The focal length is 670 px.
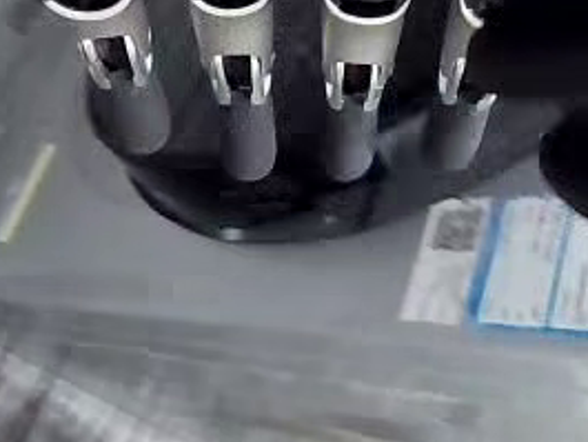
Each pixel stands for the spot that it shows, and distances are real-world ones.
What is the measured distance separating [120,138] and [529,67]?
0.12 metres

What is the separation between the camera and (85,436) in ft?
2.39

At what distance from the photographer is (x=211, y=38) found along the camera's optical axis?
0.16m

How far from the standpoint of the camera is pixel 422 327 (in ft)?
0.94

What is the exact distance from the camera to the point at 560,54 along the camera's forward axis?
6.5 centimetres

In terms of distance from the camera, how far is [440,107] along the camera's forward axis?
0.17 meters

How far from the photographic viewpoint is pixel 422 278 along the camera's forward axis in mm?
290

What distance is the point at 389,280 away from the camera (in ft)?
0.99

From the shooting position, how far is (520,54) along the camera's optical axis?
67mm

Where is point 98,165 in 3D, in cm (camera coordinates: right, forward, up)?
(-14.6, 53.7, 4.1)

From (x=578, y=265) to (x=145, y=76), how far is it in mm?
173

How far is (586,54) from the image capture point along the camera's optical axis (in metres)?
0.06

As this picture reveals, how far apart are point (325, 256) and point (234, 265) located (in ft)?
0.22

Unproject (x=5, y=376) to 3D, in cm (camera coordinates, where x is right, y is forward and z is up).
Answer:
(-27.0, 67.1, -14.9)

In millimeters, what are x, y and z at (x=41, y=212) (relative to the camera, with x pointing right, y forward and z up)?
(-197, 564, 5)
